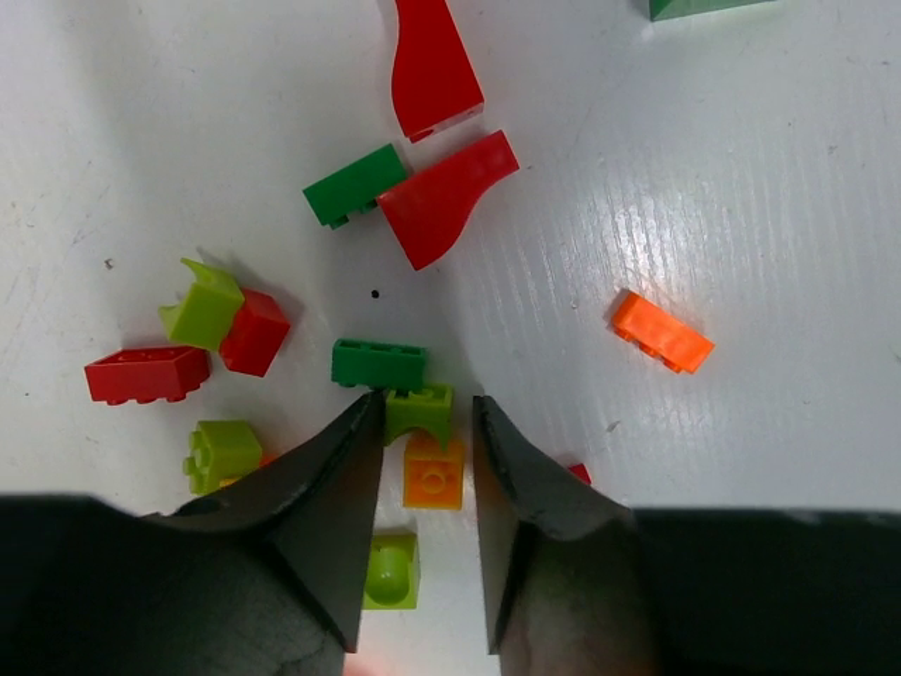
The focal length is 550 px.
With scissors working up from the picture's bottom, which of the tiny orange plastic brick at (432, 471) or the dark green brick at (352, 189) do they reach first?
the tiny orange plastic brick
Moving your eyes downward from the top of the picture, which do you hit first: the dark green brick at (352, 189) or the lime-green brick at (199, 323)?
the dark green brick
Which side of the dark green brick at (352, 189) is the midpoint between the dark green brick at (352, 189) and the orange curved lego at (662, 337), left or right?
right
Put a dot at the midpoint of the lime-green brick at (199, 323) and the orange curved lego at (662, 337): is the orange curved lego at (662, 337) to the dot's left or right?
right
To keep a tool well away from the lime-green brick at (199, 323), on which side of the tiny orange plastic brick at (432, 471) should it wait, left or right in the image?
right
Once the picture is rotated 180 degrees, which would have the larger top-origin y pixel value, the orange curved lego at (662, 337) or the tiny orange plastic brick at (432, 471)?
the orange curved lego
